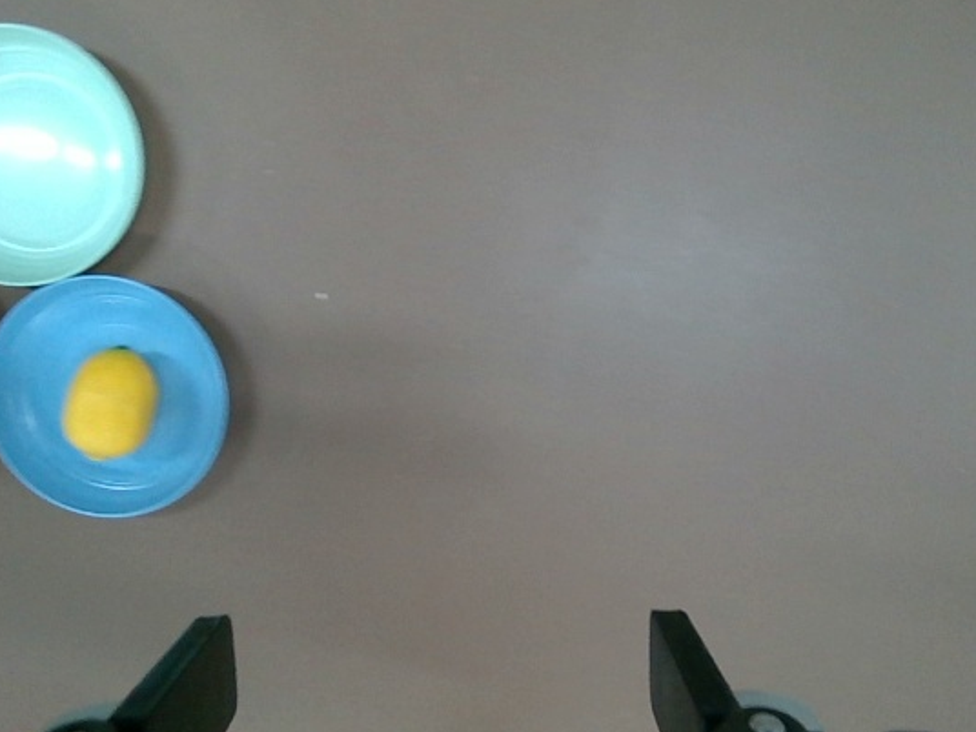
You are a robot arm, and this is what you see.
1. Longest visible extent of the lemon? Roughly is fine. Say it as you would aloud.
nine centimetres
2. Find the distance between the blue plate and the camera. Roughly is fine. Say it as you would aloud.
fifty-eight centimetres
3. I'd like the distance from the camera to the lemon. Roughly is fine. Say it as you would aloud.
fifty-three centimetres
